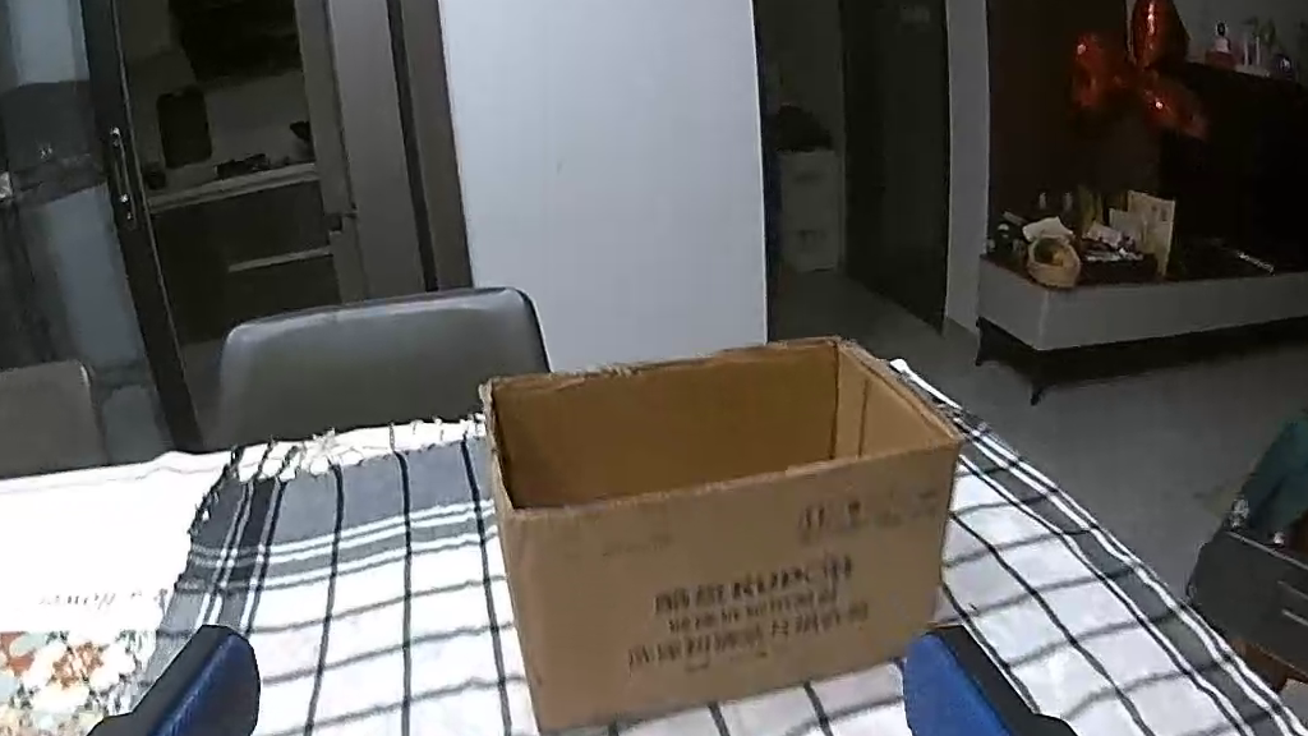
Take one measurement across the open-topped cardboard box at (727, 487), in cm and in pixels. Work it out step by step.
Actual size ≈ 20.7 cm
Edge pixels: (711, 355), (754, 696)
Size in the image = √((754 - 711)² + (696 - 355)²) = 344 px
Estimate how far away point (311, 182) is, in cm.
323.6
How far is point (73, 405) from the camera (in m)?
0.783
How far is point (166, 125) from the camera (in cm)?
334.1
